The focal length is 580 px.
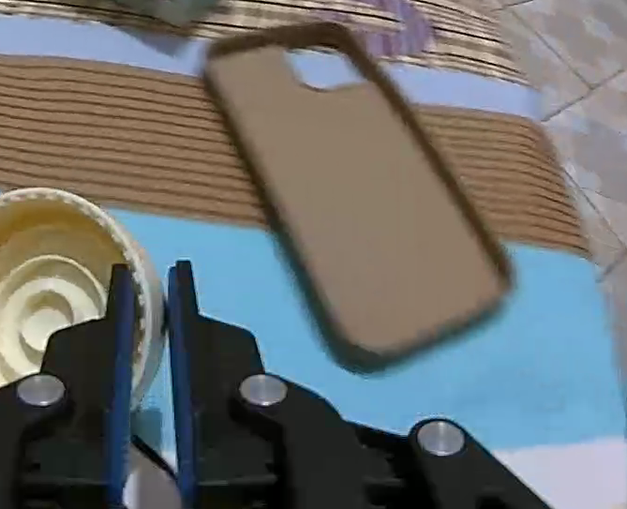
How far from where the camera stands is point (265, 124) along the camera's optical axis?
0.725ft

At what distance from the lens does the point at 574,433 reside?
192 mm

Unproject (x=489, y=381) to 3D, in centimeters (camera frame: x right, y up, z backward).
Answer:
(6.3, -4.6, -19.4)

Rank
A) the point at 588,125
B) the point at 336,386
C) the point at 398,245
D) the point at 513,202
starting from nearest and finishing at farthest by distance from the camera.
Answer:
the point at 336,386 < the point at 398,245 < the point at 513,202 < the point at 588,125

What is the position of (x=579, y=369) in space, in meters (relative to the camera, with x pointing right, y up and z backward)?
(0.106, -0.049, -0.207)

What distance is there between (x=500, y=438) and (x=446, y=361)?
34 millimetres

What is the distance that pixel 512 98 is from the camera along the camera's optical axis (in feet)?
0.900

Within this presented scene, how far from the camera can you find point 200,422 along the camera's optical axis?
0.076 meters

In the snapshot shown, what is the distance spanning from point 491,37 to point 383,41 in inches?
2.98

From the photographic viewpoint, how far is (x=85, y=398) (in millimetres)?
77

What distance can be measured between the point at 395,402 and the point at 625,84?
4.641 feet

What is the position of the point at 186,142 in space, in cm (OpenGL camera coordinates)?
(-4.8, 4.2, -21.1)

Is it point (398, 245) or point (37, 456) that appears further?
point (398, 245)

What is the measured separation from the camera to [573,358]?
208mm

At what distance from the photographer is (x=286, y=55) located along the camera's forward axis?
0.247 m

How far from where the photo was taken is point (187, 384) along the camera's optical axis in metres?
0.083

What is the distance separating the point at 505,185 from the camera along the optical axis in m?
0.241

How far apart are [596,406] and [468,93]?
0.155m

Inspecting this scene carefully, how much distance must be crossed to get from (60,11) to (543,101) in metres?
1.099

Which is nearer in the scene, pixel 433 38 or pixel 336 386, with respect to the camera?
pixel 336 386

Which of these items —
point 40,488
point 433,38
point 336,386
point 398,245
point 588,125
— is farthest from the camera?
point 588,125

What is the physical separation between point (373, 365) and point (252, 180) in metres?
0.079

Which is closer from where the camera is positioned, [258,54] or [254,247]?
[254,247]
